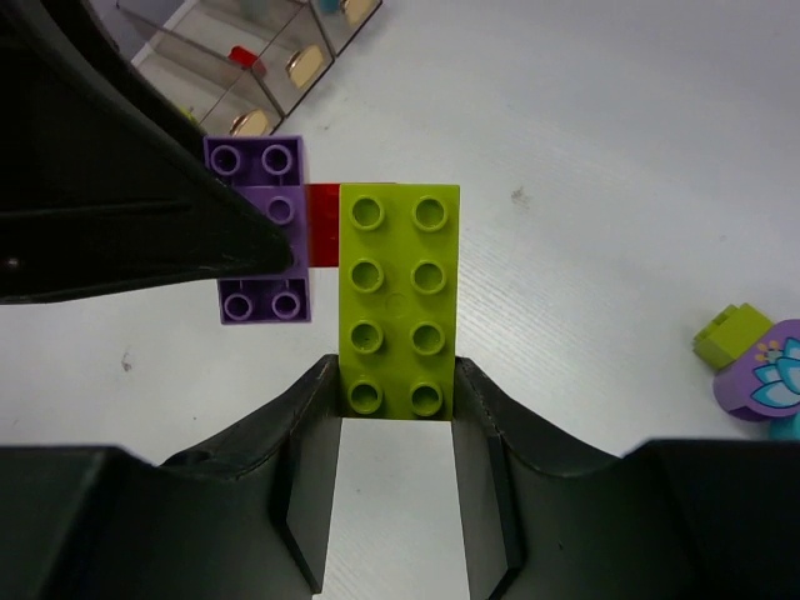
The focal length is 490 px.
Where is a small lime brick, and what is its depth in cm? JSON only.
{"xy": [731, 335], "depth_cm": 28.2}
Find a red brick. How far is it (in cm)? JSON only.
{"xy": [324, 225], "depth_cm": 17.1}
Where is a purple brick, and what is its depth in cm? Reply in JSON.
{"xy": [260, 169], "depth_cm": 15.9}
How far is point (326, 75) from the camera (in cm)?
47.3
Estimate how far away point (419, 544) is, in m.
0.315
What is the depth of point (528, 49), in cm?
42.5
